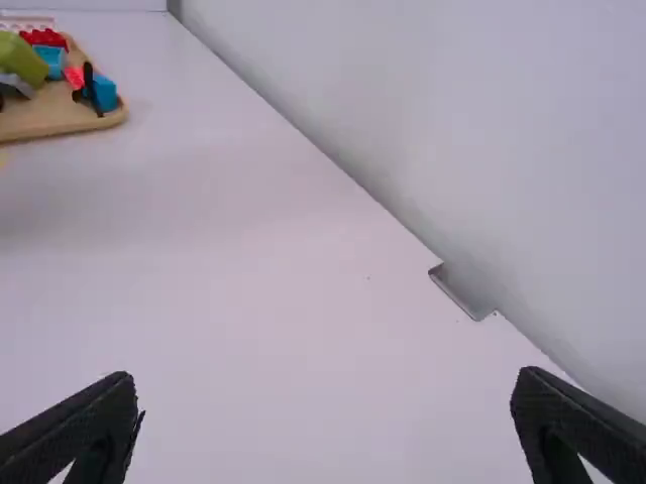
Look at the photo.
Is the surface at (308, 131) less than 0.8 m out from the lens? yes
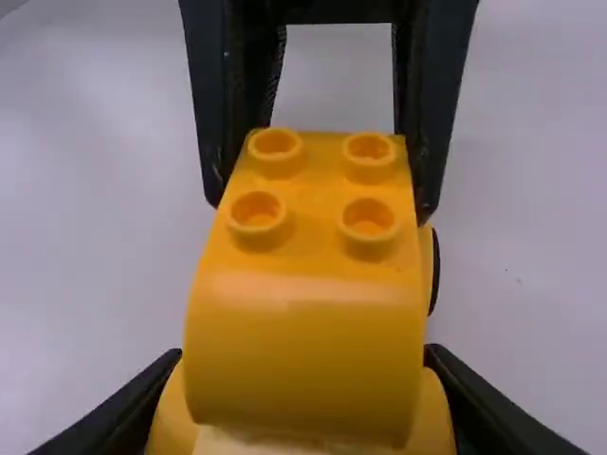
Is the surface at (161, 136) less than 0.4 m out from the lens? yes
